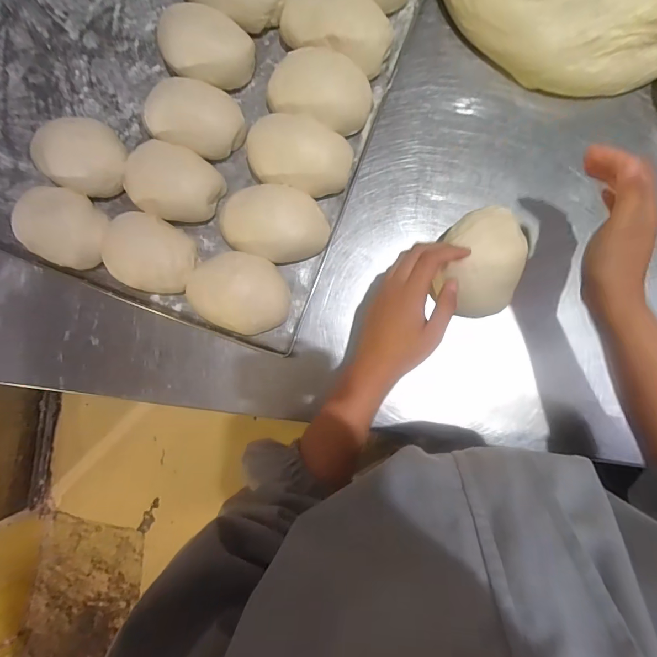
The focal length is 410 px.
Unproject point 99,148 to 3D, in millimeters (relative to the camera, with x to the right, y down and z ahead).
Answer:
(-283, -222, 502)

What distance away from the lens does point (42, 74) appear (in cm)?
57.5

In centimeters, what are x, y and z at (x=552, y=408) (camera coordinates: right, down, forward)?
(28.6, 10.2, 51.9)

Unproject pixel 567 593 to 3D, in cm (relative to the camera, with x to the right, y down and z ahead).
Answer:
(10.4, 11.6, 17.7)

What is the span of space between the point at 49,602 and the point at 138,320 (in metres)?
1.61

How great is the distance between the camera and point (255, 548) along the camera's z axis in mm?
301

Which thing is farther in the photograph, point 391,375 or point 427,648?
point 391,375

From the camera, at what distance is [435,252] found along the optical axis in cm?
37.2

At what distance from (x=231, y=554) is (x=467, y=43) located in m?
0.61

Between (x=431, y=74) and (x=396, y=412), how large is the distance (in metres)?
0.43

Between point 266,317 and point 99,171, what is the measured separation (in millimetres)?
283

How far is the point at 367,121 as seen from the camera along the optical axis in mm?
514

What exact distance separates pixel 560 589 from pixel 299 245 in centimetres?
40.0

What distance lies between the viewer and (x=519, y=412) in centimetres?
49.4

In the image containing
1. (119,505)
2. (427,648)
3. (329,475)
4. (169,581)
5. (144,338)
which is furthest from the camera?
(119,505)

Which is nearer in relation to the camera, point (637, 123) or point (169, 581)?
point (169, 581)

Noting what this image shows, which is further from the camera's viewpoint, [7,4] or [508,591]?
[7,4]

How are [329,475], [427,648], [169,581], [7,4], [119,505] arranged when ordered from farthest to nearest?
[119,505] → [7,4] → [329,475] → [169,581] → [427,648]

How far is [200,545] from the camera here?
0.987 feet

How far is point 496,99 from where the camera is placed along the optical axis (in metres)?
0.51

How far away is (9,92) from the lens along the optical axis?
580 mm

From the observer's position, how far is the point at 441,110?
0.52 meters

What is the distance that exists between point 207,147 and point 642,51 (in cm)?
51.2
